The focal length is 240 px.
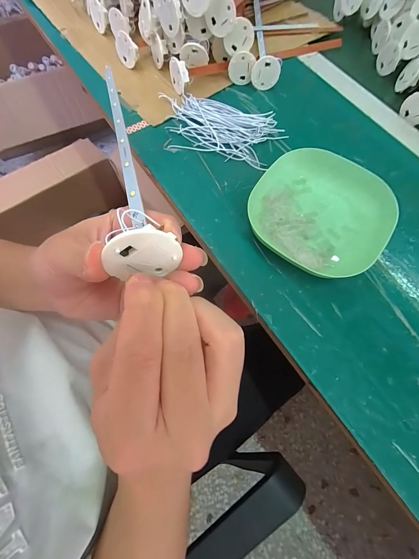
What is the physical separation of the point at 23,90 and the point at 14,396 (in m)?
1.41

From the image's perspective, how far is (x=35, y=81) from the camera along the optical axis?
1034mm

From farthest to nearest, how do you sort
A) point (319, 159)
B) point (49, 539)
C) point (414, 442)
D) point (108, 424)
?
1. point (319, 159)
2. point (414, 442)
3. point (49, 539)
4. point (108, 424)

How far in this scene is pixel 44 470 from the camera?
19.4 centimetres

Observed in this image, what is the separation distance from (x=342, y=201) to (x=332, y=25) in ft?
1.21

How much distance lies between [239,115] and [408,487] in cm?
43.2

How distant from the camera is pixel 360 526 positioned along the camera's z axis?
80.4 cm

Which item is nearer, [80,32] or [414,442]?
[414,442]

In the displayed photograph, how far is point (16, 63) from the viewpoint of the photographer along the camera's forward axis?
1.32 m

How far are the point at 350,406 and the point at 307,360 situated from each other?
5.3cm

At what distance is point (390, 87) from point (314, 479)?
3.623 ft

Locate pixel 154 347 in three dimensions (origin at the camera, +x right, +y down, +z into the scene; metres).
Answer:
(-0.022, 0.028, 0.100)

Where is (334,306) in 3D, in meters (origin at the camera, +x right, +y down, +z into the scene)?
(0.129, 0.028, 0.251)

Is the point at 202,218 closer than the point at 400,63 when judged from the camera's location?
Yes

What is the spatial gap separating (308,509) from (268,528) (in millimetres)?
725

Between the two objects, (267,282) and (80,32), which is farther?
(80,32)

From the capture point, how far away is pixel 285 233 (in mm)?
272

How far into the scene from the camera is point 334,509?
0.81 m

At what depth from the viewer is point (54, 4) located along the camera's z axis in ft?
1.39

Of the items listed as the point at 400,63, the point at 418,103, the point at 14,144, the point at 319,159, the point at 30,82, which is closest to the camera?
the point at 319,159

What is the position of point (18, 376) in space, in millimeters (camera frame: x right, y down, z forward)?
(-169, 86, 214)

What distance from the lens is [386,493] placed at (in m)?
0.84

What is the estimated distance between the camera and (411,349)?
0.24 m
